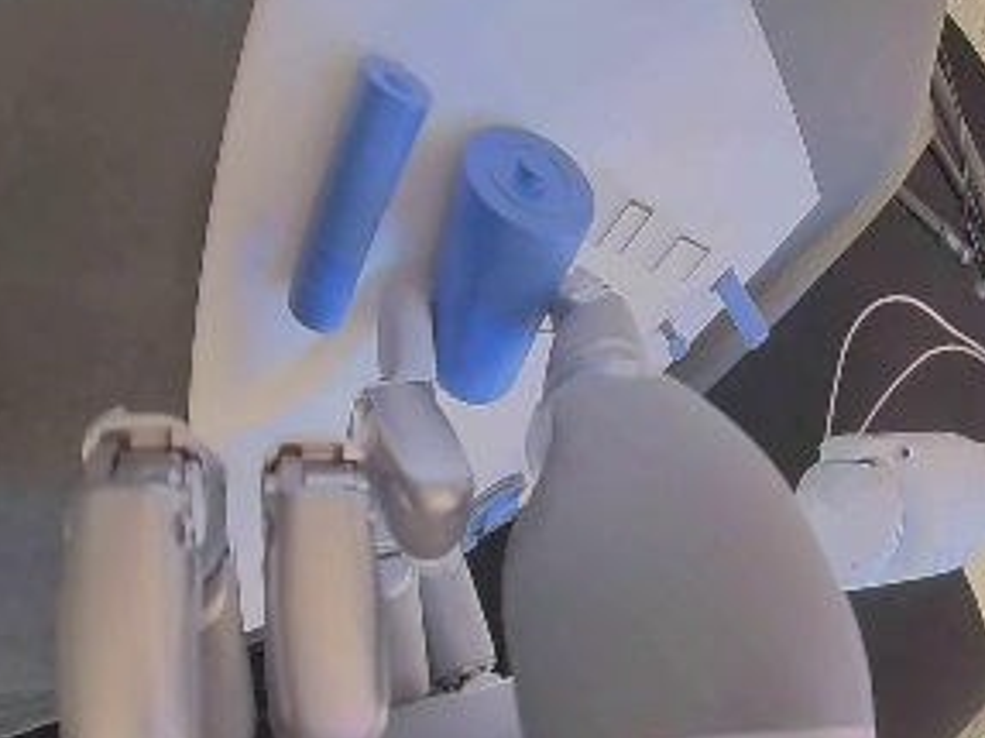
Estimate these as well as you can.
length the slimmer blue rod at pixel (358, 193) please
(Unit: metres) No need to be exact. Just the number. Answer: 0.05
Give me the range from the camera to the slimmer blue rod at pixel (358, 193). (Unit: metres) No need to be exact. Just the number. Answer: 0.08
